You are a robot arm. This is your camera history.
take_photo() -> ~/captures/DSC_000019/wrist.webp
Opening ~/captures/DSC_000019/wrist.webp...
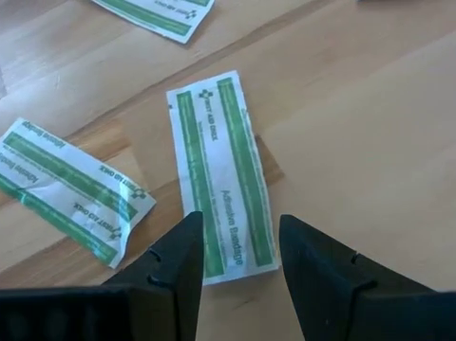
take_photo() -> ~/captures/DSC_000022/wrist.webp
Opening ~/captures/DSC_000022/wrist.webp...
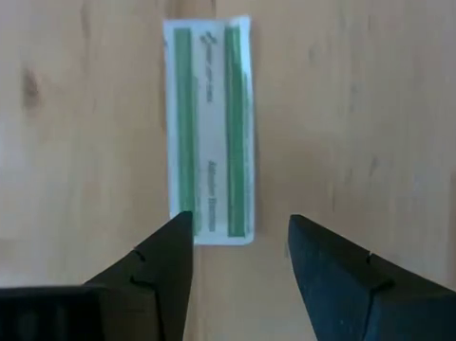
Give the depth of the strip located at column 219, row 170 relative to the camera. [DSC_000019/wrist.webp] Approx. 0.13 m
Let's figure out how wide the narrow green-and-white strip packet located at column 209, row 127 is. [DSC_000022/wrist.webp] Approx. 0.04 m
